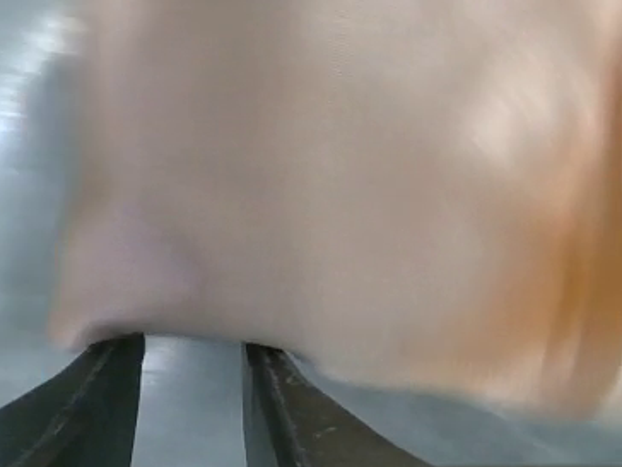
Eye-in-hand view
Along the viewing direction, how far away is the point at 428,74? Give it in inches. 5.5
Need depth of the point at 537,380 from the camera. Give it in inches. 6.5
What distance separates the point at 428,74 from the point at 537,380? Give it in inches. 3.1
Now determine: the point at 35,9 or the point at 477,156, which is farther from the camera? point at 477,156
How far is the point at 175,60 from me, looking through this camera? Give it in inches. 5.2
Estimate depth: the point at 479,135. Give it in inches. 5.7
Please tell me the depth of the point at 467,209 as seen from the camera. Give it in inches. 5.9
